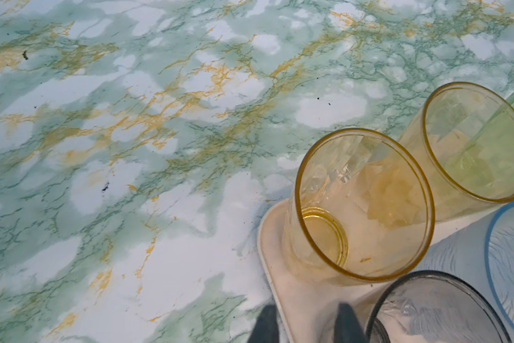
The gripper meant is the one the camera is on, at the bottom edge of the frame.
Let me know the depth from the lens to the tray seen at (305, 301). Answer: The distance between the lens and the tray is 305 mm.
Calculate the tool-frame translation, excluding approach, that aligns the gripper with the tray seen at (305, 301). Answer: In the gripper's frame, pointing the fingers straight at the tray seen at (305, 301) calls for a shift of 6 mm to the right and 177 mm down.
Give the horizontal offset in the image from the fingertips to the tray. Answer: With respect to the gripper tips, the lateral displacement of the tray is 6 mm to the right.
